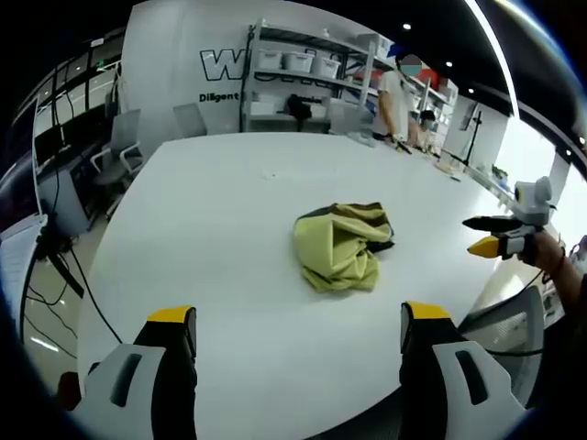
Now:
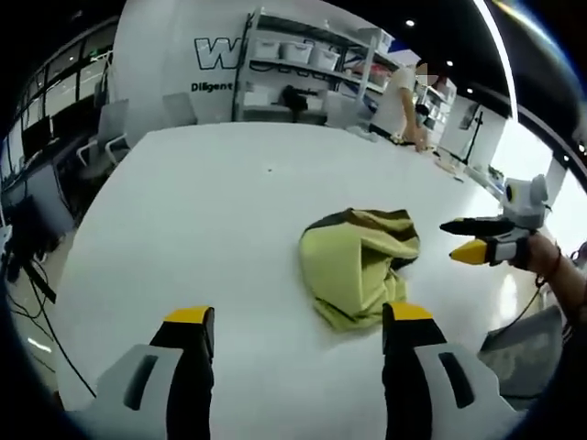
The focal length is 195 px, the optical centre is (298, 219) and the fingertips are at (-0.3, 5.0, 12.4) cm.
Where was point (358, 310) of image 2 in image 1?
[330, 272]
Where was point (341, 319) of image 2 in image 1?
[321, 281]
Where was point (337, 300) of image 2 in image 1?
[317, 267]
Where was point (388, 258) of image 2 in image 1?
[360, 238]
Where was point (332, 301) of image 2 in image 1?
[314, 268]
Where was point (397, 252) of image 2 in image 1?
[367, 233]
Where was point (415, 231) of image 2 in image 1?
[386, 219]
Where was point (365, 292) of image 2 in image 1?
[338, 261]
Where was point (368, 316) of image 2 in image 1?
[340, 280]
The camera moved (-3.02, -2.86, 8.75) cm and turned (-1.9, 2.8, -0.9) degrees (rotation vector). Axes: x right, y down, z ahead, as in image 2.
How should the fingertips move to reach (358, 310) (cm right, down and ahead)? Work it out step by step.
Same point in image 1: (330, 272)
Lens distortion: too large to triangulate
Depth by eye ~ 18.0 cm
Right of the camera ~ 6.2 cm
Down from the camera ~ 9.4 cm
From the fingertips = (right, down, depth) - fingertips = (6.2, 9.4, 18.0) - (-0.3, 5.0, 12.4) = (6.5, 4.4, 5.6) cm
Between the fingers? no
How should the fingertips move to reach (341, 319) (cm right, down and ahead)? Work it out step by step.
Same point in image 1: (321, 281)
Lens distortion: too large to triangulate
Depth by eye ~ 19.8 cm
Right of the camera ~ 5.0 cm
Down from the camera ~ 11.4 cm
From the fingertips = (right, down, depth) - fingertips = (5.0, 11.4, 19.8) - (-0.3, 5.0, 12.4) = (5.3, 6.4, 7.4) cm
Between the fingers? no
